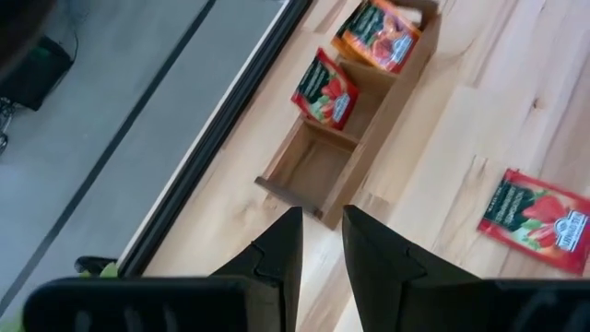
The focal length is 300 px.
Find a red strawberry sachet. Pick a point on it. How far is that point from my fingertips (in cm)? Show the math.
Where the fingertips would meet: pixel (324, 221), depth: about 11.0 cm
Red strawberry sachet: pixel (536, 217), depth: about 25.1 cm
Forward = object depth - fingertip depth = 25.1 - 11.0 = 14.1 cm
Right of the fingertips: about 19.3 cm
Down from the fingertips: about 2.2 cm
Distance = sqrt(forward^2 + right^2 + down^2) = sqrt(14.1^2 + 19.3^2 + 2.2^2) = 24.0 cm
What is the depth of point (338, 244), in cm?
29.9
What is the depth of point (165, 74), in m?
1.82
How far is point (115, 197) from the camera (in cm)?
158.5
